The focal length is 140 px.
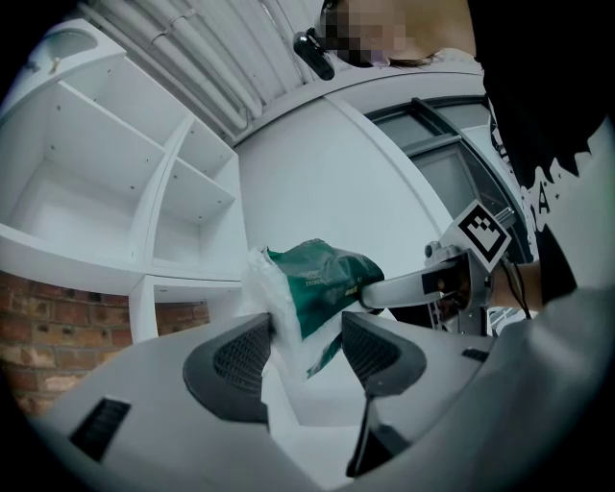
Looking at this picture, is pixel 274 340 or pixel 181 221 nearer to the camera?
pixel 274 340

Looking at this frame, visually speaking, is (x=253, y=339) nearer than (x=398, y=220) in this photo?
Yes

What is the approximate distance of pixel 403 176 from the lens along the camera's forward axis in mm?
630

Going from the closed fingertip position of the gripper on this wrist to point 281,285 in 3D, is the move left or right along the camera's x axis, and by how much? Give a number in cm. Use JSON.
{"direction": "left", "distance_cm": 2.4}

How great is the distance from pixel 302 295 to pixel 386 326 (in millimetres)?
51

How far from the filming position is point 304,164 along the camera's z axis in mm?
878

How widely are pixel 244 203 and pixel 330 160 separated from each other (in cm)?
66.1

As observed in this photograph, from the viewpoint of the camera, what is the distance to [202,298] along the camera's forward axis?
420 mm

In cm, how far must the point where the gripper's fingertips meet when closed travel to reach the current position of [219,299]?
47.0

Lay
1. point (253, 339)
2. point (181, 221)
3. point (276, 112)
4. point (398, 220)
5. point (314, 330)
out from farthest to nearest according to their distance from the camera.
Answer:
point (276, 112) → point (398, 220) → point (181, 221) → point (314, 330) → point (253, 339)

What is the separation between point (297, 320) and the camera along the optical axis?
3.26 inches

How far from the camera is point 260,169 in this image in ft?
3.361

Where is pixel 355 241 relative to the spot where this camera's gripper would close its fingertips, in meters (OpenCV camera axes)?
(0.225, -0.062, 0.551)

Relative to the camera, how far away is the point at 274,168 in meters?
0.971

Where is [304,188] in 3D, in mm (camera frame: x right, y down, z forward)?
(-10, -327, 832)

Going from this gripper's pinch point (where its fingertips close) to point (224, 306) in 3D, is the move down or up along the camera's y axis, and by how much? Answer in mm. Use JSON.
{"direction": "down", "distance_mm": 157}

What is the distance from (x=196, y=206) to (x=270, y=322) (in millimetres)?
580

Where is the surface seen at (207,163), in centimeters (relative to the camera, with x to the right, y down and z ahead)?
(-49.7, -40.2, 59.2)

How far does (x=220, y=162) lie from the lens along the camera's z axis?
621mm

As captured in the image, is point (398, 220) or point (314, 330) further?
point (398, 220)

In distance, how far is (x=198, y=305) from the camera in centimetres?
47.1

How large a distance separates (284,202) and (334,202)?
0.307 meters

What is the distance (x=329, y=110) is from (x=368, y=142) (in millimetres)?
562

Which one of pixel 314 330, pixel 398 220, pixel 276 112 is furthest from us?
pixel 276 112

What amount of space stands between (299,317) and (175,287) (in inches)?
12.53

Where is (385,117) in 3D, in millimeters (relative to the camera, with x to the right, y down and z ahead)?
(840, -1322, 1113)

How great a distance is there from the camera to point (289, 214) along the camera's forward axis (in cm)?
82.8
